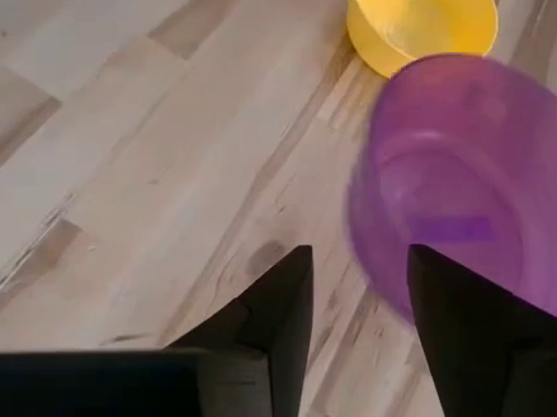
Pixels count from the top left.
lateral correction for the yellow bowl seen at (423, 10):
right
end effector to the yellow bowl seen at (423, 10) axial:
29 centimeters
